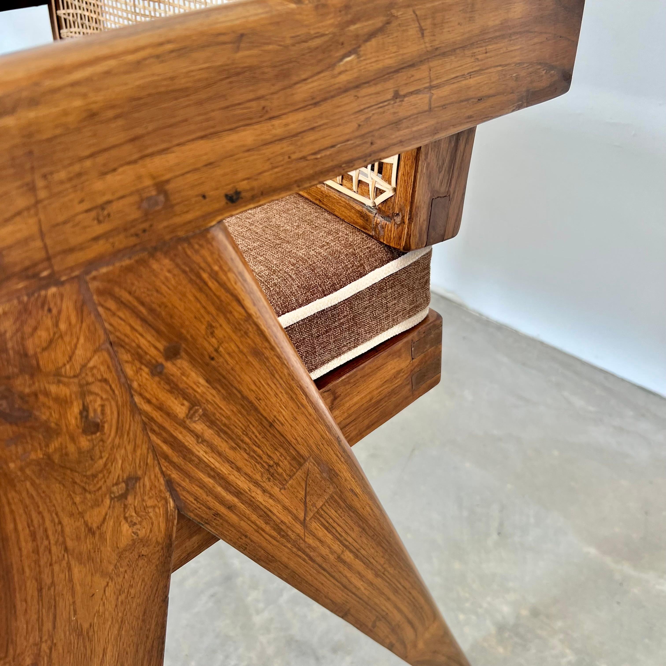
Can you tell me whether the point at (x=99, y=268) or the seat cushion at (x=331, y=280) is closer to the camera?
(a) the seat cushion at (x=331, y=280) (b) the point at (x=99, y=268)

(b) the point at (x=99, y=268)

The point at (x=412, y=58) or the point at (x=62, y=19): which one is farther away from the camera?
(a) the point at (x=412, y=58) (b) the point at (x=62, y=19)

(b) the point at (x=62, y=19)

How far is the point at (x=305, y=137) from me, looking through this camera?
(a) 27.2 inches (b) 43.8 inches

(a) 27.2 inches

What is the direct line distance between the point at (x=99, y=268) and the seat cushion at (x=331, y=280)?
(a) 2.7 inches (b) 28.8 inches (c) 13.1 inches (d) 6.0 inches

(c) 13.1 inches

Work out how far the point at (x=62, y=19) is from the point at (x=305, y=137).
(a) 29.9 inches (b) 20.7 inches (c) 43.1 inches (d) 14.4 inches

(a) 29.9 inches

